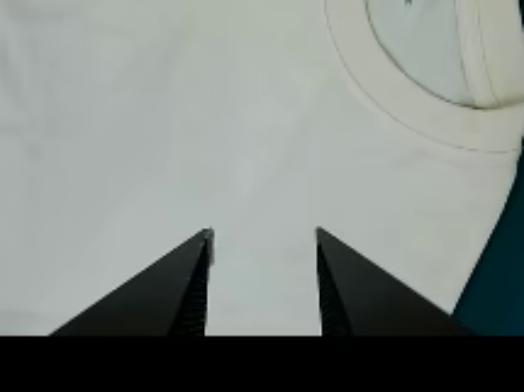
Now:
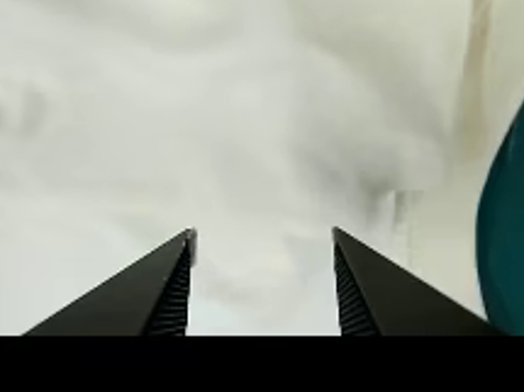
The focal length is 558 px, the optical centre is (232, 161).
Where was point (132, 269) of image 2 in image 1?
on the gripper
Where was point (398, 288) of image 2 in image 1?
on the gripper
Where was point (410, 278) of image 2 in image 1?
on the gripper
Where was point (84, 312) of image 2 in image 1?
on the gripper
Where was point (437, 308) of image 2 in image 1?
on the gripper
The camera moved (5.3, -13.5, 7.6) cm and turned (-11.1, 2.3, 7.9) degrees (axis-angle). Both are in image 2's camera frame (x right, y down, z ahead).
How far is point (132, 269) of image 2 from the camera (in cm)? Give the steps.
Same point in image 1: it moves with the camera, so can't triangulate
Estimated depth ≈ 13.5 cm
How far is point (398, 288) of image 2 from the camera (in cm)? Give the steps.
Same point in image 1: it moves with the camera, so can't triangulate
Estimated depth ≈ 12.1 cm
